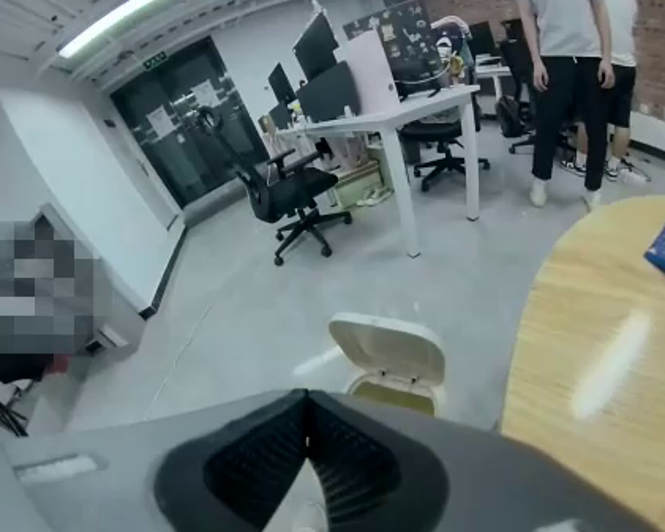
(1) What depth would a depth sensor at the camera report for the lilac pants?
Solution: I can't find the lilac pants in this picture.
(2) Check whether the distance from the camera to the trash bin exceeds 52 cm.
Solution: No
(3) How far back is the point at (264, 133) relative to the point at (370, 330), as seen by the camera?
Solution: 304.6 cm
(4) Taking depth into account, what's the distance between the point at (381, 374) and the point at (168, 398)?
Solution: 128.6 cm
